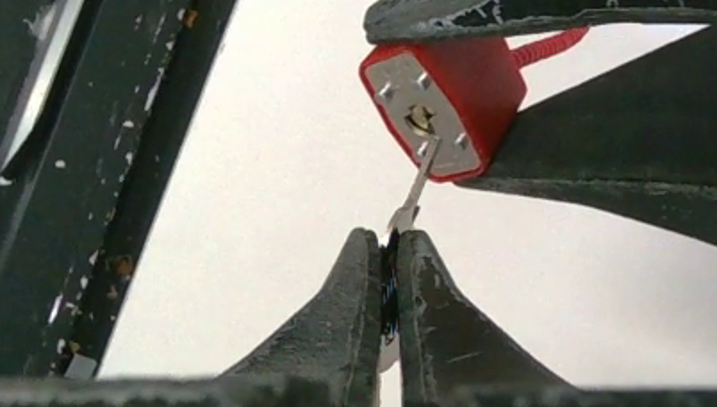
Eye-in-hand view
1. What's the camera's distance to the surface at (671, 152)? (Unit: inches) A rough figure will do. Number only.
5
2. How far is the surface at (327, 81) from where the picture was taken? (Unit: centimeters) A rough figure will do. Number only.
44
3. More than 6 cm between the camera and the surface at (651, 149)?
yes
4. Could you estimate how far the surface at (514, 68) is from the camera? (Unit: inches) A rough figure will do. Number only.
7
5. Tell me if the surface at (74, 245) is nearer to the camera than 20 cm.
no
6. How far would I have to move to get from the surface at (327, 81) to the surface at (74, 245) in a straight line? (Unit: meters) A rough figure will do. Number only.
0.16
